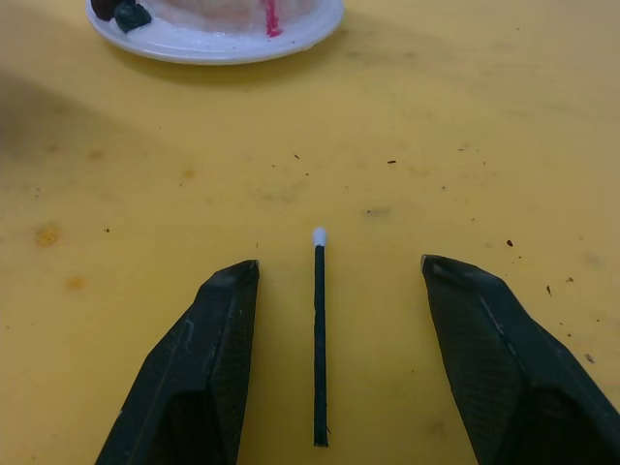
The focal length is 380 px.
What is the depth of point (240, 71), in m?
0.165
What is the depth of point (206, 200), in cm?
11.8
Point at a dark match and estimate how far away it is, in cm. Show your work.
Position in the image: (319, 334)
Edges: (320, 228), (321, 446)
Size in the image = sqrt((321 - 320)**2 + (446 - 228)**2) = 218 px
Real size ~ 5.7 cm
Distance from the camera = focal length * real size / size in the image = 380 * 5.7 / 218 = 9.9 cm
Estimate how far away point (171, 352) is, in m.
0.067
